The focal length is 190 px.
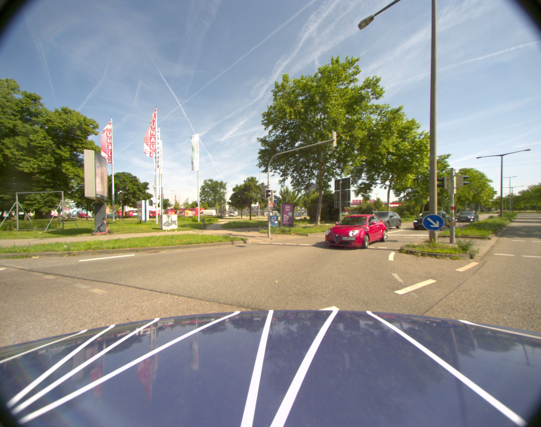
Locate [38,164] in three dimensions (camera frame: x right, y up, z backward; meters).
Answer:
(-31.37, 6.93, -25.60)

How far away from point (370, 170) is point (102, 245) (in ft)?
87.5

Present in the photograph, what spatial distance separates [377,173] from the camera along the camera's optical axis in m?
24.0

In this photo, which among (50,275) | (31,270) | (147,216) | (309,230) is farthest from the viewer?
(147,216)

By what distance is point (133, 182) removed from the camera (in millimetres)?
32095

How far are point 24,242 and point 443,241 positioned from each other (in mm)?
23297

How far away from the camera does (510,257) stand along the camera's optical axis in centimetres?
674

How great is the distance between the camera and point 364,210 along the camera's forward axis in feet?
127

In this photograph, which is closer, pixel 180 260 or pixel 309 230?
pixel 180 260

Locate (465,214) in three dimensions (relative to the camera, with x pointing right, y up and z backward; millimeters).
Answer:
(26786, 156, -26302)

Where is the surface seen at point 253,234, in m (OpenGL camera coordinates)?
(-1.40, -1.43, -14.67)

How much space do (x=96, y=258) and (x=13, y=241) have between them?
30.1 feet

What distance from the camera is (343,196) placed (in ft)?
63.0

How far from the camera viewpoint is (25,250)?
26.4 ft

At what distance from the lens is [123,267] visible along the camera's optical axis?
6.07 meters

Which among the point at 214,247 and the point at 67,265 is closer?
the point at 67,265

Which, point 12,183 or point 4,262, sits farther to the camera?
point 12,183

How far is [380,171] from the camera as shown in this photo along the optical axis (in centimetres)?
2404

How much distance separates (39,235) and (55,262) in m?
9.71

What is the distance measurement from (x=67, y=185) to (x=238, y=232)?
33.1 meters

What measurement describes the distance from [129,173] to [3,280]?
34721 millimetres

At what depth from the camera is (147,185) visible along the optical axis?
35.2 m

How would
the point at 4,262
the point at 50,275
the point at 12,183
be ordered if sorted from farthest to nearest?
the point at 12,183
the point at 4,262
the point at 50,275
